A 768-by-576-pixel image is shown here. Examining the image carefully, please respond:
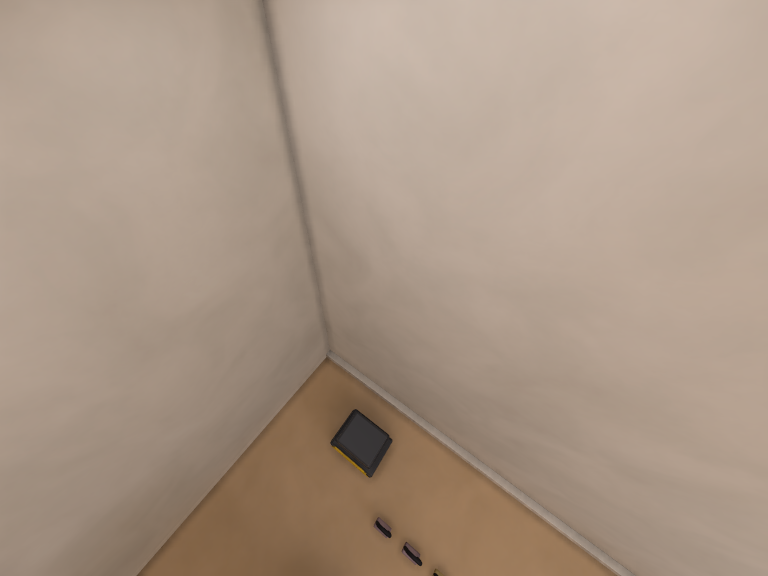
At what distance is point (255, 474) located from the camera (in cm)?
171.9

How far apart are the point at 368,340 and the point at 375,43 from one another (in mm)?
1292

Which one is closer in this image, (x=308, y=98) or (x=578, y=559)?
(x=308, y=98)

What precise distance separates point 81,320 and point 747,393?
1417 millimetres

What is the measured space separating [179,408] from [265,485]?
101.4 cm

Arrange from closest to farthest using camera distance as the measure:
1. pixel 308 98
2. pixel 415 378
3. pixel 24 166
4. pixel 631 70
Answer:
pixel 631 70
pixel 24 166
pixel 308 98
pixel 415 378

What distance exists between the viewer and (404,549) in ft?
5.03

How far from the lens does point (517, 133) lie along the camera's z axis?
0.48m

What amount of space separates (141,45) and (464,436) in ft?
6.68

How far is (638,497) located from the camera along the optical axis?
1013 mm

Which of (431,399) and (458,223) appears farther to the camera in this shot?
(431,399)

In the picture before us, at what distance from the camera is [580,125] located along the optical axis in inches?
16.58

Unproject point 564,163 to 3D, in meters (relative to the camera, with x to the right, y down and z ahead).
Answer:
(0.310, -0.214, 0.465)

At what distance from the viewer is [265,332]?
1.26 meters

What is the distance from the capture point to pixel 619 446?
88.0cm

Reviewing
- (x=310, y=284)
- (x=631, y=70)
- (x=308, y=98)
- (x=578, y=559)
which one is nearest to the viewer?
(x=631, y=70)

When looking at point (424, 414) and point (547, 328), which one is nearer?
point (547, 328)

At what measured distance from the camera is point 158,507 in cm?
126.9

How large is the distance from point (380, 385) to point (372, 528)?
0.82 meters

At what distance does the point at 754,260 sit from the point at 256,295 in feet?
4.12

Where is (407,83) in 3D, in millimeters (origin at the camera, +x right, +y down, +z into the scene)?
(46, -397, 526)

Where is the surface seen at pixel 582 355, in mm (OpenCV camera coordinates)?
(528, 180, 720)

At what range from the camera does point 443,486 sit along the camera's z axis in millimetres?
1769
